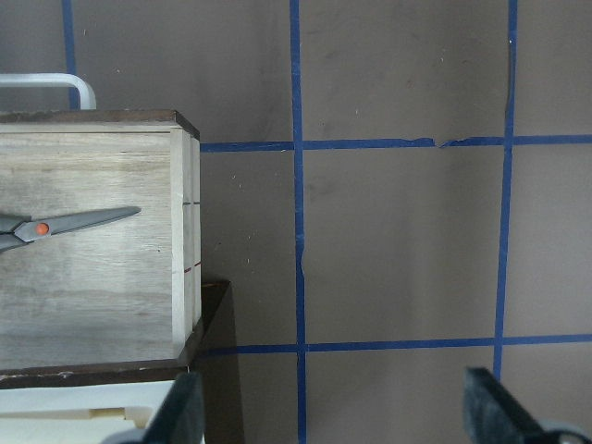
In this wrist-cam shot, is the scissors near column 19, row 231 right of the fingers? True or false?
False
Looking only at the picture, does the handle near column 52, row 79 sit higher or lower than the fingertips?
In the picture, the handle near column 52, row 79 appears higher than the fingertips.
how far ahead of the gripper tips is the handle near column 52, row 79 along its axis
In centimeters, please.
Around 18.3 centimeters to go.
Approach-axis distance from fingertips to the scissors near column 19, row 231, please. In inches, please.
I'd say 8.0 inches.
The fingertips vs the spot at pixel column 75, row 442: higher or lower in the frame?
The fingertips are higher in the frame.
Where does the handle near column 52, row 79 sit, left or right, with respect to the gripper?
Left.
